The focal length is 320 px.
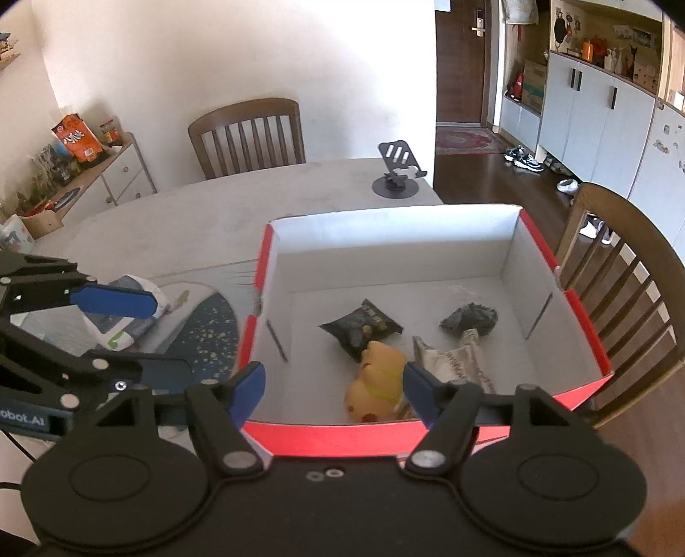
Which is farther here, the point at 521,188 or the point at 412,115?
the point at 521,188

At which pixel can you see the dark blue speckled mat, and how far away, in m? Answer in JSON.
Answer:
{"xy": [209, 335], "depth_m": 0.362}

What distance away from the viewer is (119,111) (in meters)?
0.972

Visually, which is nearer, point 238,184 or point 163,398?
point 163,398

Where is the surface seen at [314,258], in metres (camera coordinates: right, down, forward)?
(-0.031, -0.022, 0.355)

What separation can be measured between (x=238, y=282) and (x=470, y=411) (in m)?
0.388

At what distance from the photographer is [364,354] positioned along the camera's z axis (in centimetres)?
28.6

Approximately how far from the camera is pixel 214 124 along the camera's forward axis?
107.0 centimetres

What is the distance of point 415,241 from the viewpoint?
1.124ft

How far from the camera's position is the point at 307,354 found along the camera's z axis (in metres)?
0.330

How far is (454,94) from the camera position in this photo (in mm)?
2495

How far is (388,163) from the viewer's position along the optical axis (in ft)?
1.624

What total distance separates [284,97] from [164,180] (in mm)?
660

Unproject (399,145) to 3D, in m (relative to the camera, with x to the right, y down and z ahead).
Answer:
(0.097, -0.226, 0.506)

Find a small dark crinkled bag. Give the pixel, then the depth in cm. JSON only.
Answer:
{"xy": [469, 320], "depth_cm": 31.0}

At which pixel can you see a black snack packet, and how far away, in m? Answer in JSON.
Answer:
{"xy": [362, 328], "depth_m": 0.309}

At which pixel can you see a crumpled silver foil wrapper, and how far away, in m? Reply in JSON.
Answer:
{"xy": [454, 358], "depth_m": 0.264}

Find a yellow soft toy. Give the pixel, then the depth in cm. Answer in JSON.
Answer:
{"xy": [377, 382], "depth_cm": 25.6}

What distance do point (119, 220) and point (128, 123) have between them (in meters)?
0.791

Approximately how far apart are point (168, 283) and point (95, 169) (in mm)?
912

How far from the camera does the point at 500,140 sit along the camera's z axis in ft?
8.112

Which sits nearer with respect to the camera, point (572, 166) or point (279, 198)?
point (279, 198)
